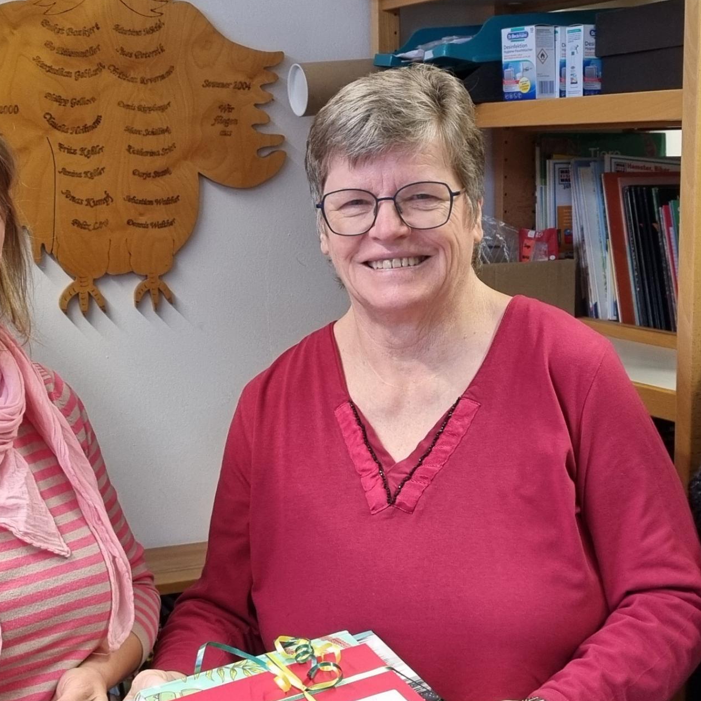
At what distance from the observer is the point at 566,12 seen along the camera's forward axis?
2.18 meters

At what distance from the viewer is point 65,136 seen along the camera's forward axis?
2287mm

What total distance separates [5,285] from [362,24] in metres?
1.26

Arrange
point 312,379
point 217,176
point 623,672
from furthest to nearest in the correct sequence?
point 217,176 > point 312,379 > point 623,672

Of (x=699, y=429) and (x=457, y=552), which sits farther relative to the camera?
(x=699, y=429)

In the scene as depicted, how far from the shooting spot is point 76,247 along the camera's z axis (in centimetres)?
232

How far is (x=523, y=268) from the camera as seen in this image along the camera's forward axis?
235cm

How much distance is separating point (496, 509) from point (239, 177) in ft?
3.92

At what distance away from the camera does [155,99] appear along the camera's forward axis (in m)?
2.35

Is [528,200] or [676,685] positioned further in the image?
[528,200]

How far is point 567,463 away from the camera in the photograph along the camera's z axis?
1.52 meters

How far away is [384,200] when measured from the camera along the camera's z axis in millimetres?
1517

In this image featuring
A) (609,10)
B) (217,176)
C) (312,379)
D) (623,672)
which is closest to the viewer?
(623,672)

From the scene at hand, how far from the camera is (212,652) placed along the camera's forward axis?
159 centimetres

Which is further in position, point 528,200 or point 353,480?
point 528,200

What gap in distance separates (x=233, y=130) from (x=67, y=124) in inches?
13.6

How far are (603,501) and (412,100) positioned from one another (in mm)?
597

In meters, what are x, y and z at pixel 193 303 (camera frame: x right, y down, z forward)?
(-0.34, -0.10, 2.46)

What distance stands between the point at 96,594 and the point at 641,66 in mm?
1212

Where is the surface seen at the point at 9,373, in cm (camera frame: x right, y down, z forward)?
(-46, 3, 153)

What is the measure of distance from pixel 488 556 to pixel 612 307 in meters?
1.06

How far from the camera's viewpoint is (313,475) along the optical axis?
1579 mm

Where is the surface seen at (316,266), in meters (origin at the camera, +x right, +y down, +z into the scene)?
(-0.08, -0.19, 2.57)
